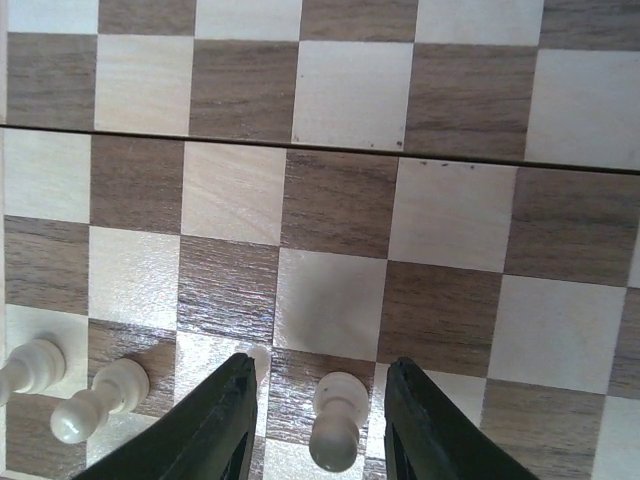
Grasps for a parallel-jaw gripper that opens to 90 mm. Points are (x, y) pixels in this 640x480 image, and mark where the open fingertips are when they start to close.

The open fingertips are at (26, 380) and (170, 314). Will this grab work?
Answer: No

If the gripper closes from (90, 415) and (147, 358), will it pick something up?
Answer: Yes

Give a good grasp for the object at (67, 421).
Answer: [[64, 343], [176, 433]]

